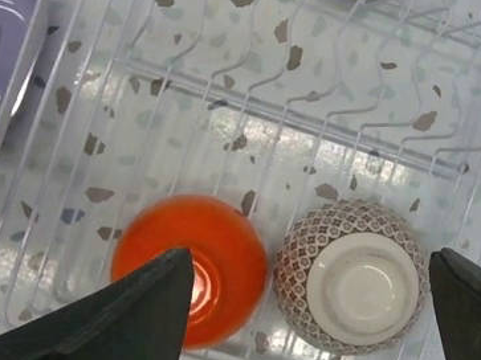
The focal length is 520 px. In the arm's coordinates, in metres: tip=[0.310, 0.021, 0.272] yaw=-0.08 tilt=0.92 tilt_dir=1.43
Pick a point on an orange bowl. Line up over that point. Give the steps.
Orange bowl: at (225, 245)
Spot straight below the gripper: (283, 230)
Offset right in the image ≈ -0.039 m
Offset up in the image ≈ -0.007 m
Image right, in the arm's axes = (cos(yaw), sin(yaw)) = (cos(-0.08), sin(-0.08)) = (0.997, -0.080)
Image up, in the arm's axes = (-sin(yaw), cos(yaw)) = (0.080, 0.997)
Move = offset right · image right + offset up · image up = -0.039 · (0.997, -0.080) + (-0.007) · (0.080, 0.997) = (-0.039, -0.004) m
Target = tip + move = (0.310, 0.021) + (-0.039, -0.004) = (0.271, 0.017) m
Distance to move = √((-0.039)² + (-0.004)²) = 0.039 m
Lined up already (within 0.02 m)? 0.039 ≥ 0.02, so no
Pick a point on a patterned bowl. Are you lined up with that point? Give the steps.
Patterned bowl: at (351, 283)
Spot straight below the gripper: (283, 230)
Offset right in the image ≈ 0.042 m
Offset up in the image ≈ -0.031 m
Image right, in the arm's axes = (cos(yaw), sin(yaw)) = (cos(-0.08), sin(-0.08)) = (0.997, -0.080)
Image up, in the arm's axes = (-sin(yaw), cos(yaw)) = (0.080, 0.997)
Move = offset right · image right + offset up · image up = 0.042 · (0.997, -0.080) + (-0.031) · (0.080, 0.997) = (0.039, -0.034) m
Target = tip + move = (0.310, 0.021) + (0.039, -0.034) = (0.349, -0.013) m
Distance to move = √(0.039² + (-0.034)²) = 0.052 m
Lined up (within 0.02 m)? 0.052 ≥ 0.02, so no
